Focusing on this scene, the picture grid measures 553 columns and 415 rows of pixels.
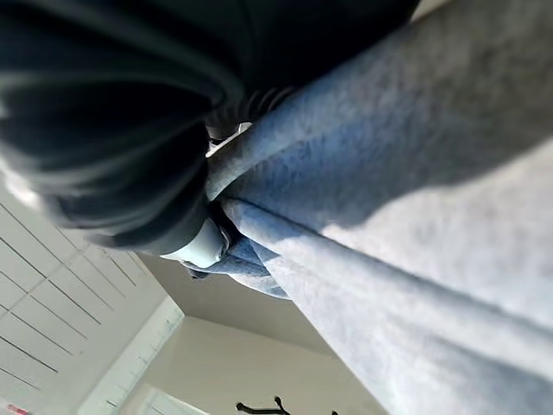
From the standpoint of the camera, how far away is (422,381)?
69 mm

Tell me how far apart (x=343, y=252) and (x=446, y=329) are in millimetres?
29

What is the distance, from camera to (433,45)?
0.06 meters

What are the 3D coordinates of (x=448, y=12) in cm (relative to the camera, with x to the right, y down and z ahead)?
(3.7, -4.2, 5.4)

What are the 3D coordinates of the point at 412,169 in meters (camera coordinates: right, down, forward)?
(0.039, -0.013, 0.071)

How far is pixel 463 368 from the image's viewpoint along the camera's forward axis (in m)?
0.06

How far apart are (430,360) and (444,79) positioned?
66 millimetres

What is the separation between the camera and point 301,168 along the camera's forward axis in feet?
0.26

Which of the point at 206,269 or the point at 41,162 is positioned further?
the point at 206,269

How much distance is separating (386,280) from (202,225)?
0.177ft

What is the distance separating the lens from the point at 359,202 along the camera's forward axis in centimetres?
7.4

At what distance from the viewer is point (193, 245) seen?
3.48 inches

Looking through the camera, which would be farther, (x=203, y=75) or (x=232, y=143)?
(x=232, y=143)

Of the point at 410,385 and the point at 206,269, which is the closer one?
the point at 410,385

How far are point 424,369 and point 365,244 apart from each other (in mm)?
34

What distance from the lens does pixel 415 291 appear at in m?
0.07

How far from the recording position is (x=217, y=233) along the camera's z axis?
0.09 meters
